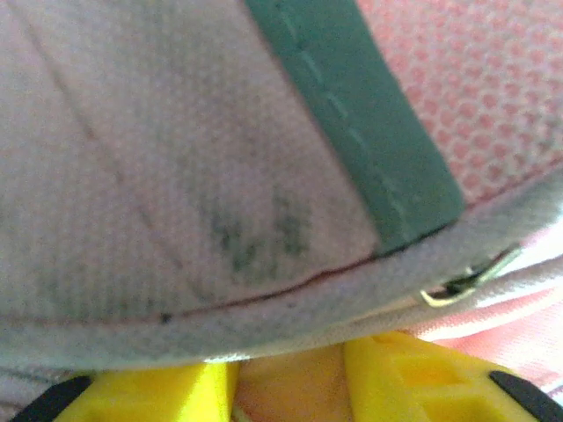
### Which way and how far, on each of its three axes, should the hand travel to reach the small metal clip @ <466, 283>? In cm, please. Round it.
It needs 3 centimetres right, 3 centimetres up and 2 centimetres back.

